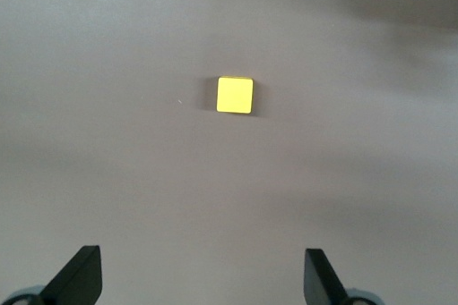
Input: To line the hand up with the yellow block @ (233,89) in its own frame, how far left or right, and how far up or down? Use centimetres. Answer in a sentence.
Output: To line the gripper up with the yellow block @ (233,89) in its own frame, it should move 2.0 cm right and 7.9 cm up.
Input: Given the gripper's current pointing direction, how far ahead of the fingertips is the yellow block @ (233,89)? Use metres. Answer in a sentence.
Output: The approach-axis offset between the TCP and the yellow block @ (233,89) is 0.350 m.
